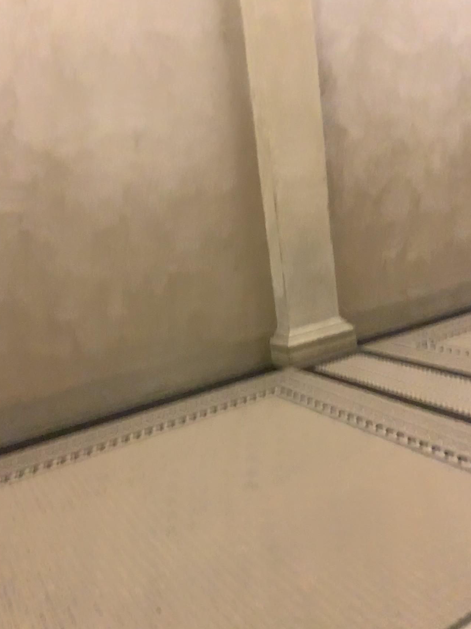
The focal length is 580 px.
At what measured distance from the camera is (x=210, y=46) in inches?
172

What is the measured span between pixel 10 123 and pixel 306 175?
226cm

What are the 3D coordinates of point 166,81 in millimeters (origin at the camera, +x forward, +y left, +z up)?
(4210, 501, 1691)

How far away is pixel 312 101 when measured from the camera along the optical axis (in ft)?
15.2

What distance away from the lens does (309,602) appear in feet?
6.43

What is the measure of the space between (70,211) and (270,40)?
201cm

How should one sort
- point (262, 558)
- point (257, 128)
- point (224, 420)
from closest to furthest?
1. point (262, 558)
2. point (224, 420)
3. point (257, 128)

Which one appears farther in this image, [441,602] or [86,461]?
[86,461]

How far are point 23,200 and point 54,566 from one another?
2.39 meters

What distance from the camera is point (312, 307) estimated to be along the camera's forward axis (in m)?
4.94

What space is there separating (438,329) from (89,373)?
291 cm

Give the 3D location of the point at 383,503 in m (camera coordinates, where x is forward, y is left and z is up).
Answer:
(2.49, -0.63, -0.80)

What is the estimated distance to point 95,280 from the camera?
4130 mm

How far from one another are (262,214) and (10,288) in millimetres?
2027

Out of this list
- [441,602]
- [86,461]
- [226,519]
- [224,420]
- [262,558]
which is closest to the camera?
[441,602]

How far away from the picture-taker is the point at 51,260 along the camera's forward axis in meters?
3.96

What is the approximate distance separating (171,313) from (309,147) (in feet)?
5.67

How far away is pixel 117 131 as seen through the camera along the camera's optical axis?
4075 mm

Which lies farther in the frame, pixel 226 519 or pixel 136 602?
pixel 226 519

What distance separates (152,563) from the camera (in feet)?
7.45

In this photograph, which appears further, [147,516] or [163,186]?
[163,186]

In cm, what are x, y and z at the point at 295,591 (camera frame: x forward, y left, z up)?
(202, -21, -95)

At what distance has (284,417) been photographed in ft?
11.8
